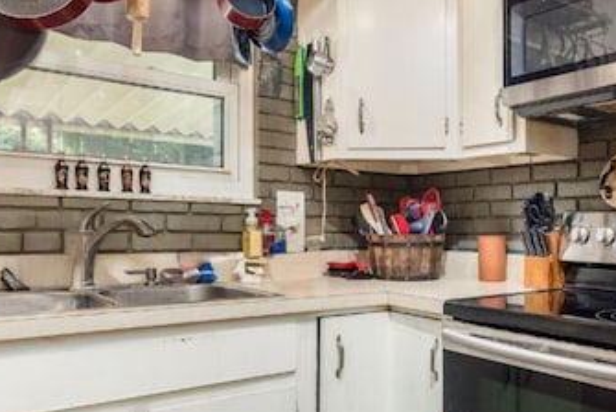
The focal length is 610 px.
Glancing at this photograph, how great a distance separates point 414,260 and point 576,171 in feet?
2.18

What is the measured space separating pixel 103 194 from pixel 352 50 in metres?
1.00

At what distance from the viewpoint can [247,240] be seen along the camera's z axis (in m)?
2.33

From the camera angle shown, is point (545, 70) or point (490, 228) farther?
point (490, 228)

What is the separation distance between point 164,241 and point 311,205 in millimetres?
618

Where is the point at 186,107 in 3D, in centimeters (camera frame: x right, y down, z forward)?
(-43, -36, 236)

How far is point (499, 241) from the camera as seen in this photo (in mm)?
2205

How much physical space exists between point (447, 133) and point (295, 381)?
1036mm

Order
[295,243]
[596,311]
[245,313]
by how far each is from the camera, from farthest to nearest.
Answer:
[295,243] → [245,313] → [596,311]

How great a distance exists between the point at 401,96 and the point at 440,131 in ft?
0.65

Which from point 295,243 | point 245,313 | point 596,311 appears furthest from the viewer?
point 295,243

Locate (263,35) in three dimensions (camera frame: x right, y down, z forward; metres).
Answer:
(-0.14, -0.56, 2.10)

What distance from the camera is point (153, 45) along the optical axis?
223cm

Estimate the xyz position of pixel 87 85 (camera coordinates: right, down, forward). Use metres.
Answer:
(-0.70, -0.39, 2.17)

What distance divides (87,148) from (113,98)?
20cm

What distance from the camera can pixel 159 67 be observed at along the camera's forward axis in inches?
90.8

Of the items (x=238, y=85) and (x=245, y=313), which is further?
(x=238, y=85)

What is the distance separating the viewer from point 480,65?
2092mm

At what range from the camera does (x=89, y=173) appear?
2.10m

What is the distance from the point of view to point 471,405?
1.56 meters

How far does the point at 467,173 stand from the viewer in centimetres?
252

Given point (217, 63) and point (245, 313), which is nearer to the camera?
point (245, 313)

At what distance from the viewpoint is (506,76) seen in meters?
1.92
